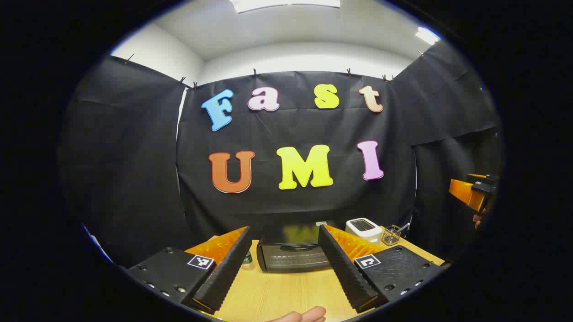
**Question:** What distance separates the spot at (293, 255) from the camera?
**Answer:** approximately 405 mm

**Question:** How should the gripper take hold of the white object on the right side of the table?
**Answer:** Gently, with a steady grip.

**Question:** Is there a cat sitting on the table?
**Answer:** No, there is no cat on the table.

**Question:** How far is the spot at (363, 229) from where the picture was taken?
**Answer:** approximately 484 mm

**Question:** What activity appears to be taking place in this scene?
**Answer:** A gripper demonstration at a table.

